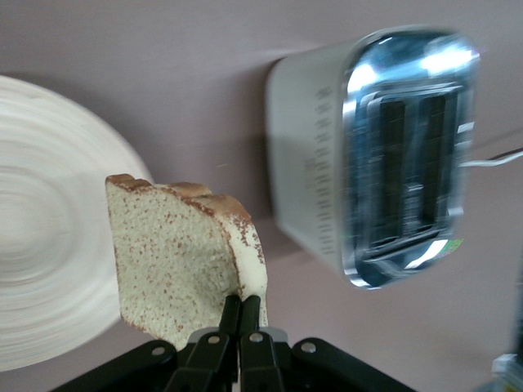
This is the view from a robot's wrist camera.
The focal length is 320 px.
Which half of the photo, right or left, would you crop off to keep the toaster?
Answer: left
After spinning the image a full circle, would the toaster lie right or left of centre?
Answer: right
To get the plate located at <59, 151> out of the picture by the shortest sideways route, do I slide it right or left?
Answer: left
